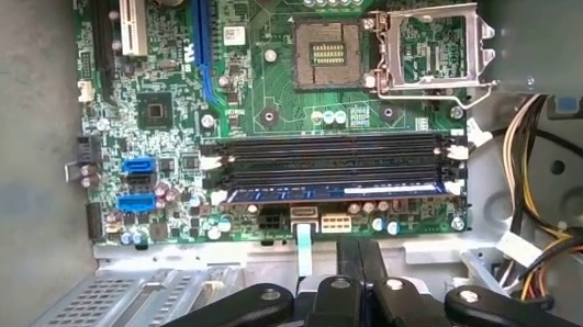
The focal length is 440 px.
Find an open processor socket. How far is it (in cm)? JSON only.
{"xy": [333, 55], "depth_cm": 27.1}
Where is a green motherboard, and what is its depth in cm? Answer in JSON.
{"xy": [249, 103], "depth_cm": 27.4}
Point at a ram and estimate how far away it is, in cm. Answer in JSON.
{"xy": [337, 193], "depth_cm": 25.7}
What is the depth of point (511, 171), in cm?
28.3
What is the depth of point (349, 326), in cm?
9.1
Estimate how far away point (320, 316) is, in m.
0.09
